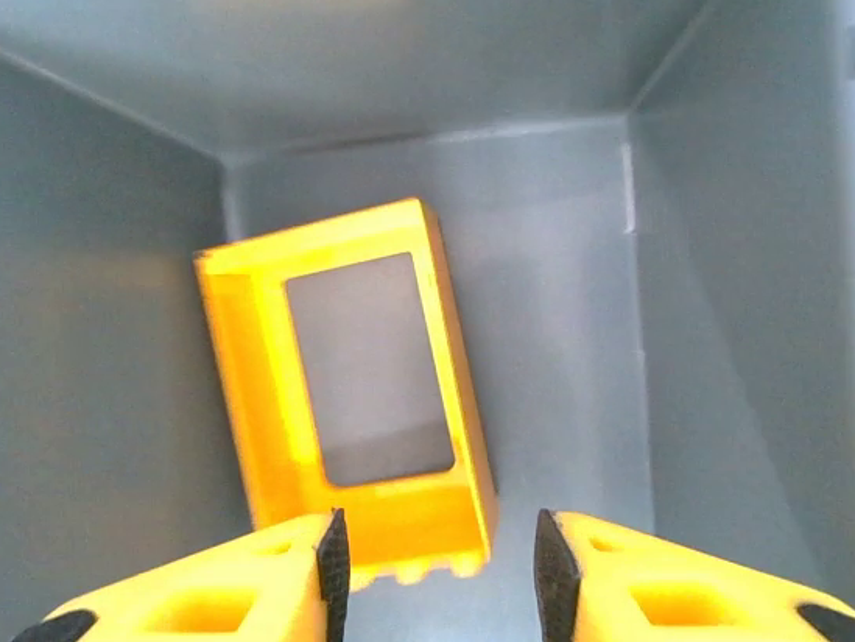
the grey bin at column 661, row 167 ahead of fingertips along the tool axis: 90 millimetres
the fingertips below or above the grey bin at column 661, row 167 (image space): below
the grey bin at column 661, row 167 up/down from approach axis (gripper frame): 37 millimetres up
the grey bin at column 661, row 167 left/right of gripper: right
